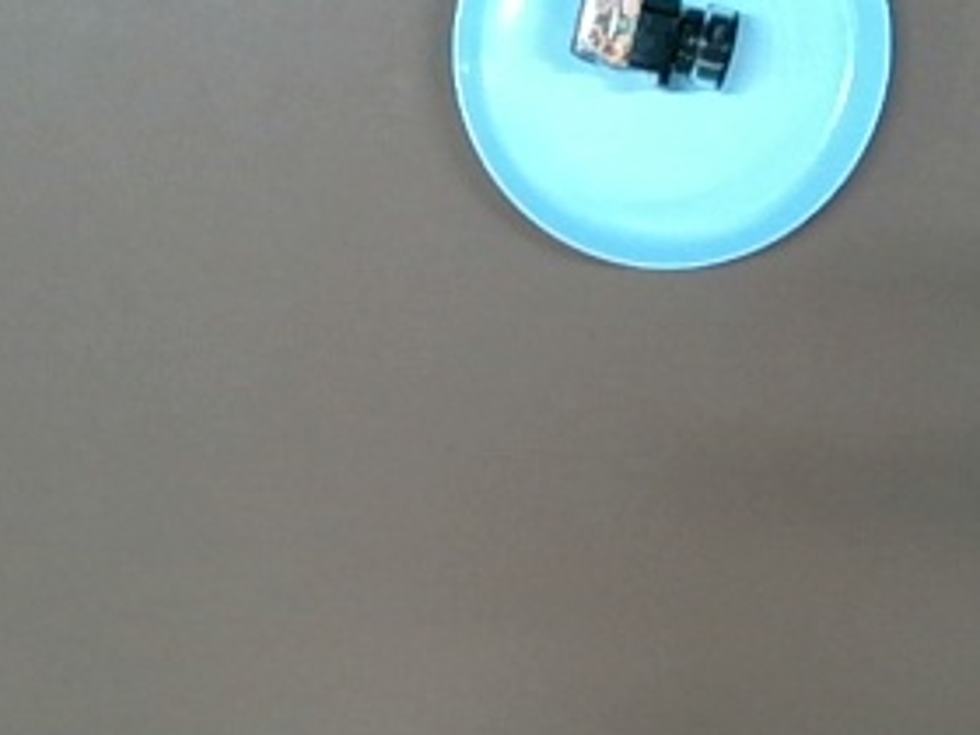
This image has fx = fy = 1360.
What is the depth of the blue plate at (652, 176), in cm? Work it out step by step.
Real span: about 18.6 cm
Opposite edges: (453, 47), (890, 47)
Apparent span = 890 - 453 = 437 px
Depth = focal length * real span / apparent span = 1360 * 18.6 / 437 = 57.9 cm
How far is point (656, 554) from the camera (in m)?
0.638
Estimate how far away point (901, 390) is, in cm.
61.9
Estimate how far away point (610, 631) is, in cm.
64.6
